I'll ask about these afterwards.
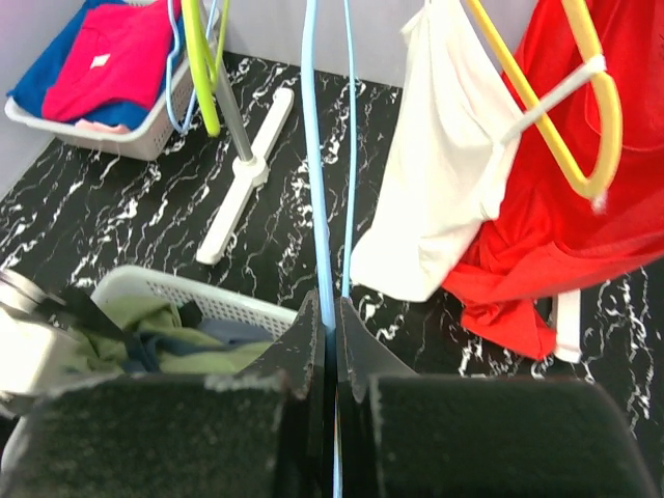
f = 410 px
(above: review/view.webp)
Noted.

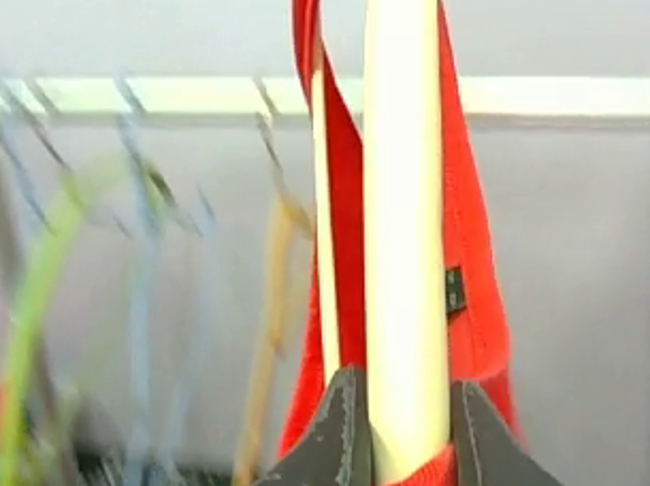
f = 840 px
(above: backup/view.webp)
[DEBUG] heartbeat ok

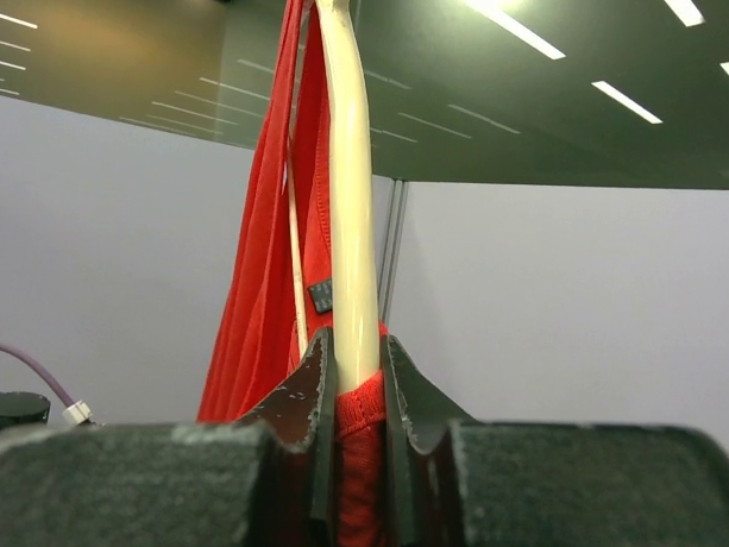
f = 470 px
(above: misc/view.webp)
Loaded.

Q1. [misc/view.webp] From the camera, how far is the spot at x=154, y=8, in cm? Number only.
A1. 175.0

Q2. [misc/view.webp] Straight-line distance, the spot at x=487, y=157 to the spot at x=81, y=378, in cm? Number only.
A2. 178.5

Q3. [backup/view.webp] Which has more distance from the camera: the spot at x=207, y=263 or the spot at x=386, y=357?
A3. spot at x=207, y=263

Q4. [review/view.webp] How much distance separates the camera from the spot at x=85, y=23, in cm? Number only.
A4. 74.1

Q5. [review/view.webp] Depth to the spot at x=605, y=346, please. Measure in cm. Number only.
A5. 54.9

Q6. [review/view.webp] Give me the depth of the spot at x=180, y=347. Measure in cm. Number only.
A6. 43.3

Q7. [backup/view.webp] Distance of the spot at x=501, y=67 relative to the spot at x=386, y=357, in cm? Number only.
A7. 66.3

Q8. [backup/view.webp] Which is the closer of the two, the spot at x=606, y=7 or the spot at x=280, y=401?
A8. spot at x=606, y=7

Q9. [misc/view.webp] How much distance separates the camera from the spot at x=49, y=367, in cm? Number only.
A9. 77.2

